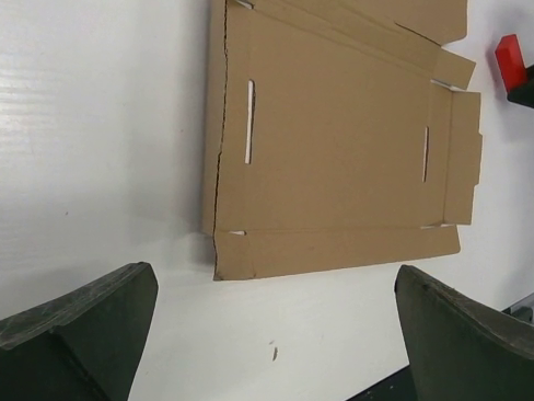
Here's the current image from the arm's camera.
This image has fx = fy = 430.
> Considering only horizontal position, should the red block at pixel (509, 57) be moved right or left to be centred in the frame?
left
> Versus the red block at pixel (509, 57), is the paper box at pixel (344, 150) further right or further left in the image?
left
> Looking at this image, if the gripper moves 30 cm forward, will the fingertips stop short of the paper box at pixel (344, 150)? Answer yes or no.
No.
> Considering only the image's vertical axis, to reach the red block at pixel (509, 57), which way does the paper box at pixel (344, 150) need to move?
up
